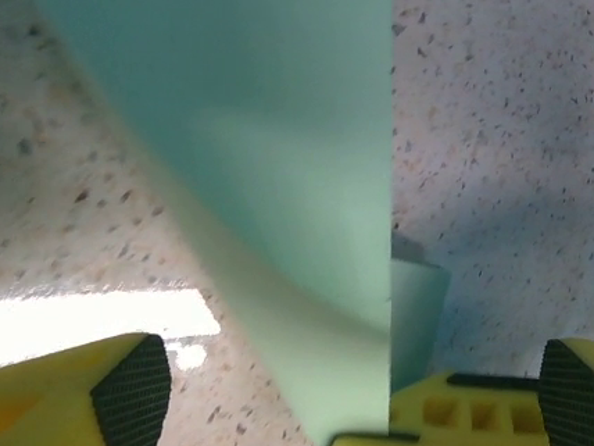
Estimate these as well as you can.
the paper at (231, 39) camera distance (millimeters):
122
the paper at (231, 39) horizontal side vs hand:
left
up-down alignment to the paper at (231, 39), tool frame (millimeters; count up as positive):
+42
